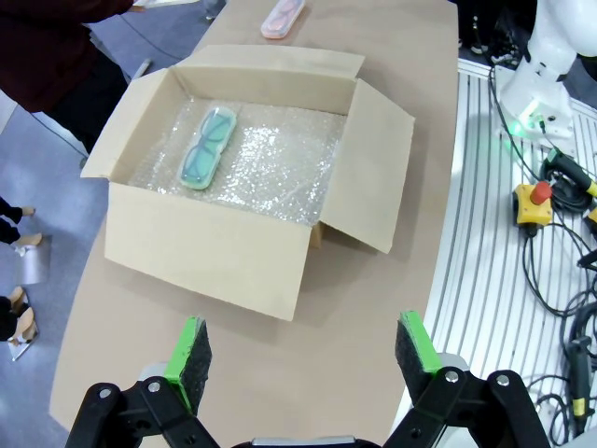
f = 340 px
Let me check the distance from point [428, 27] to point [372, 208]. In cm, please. 53.6
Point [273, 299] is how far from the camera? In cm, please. 44.3
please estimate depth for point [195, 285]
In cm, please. 46.8
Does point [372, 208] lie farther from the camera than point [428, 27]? Nope
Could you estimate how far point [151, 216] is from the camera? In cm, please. 47.3
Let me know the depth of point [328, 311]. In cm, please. 48.8
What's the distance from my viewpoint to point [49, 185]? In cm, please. 172.2
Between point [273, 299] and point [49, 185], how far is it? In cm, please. 210.2
